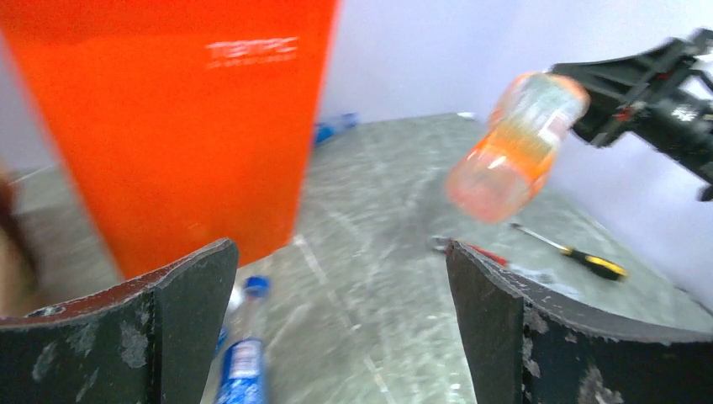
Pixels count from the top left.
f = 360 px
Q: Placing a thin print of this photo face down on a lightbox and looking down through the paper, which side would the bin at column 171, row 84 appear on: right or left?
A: right
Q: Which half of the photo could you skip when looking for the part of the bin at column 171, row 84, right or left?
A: right
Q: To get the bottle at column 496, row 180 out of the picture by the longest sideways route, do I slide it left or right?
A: left
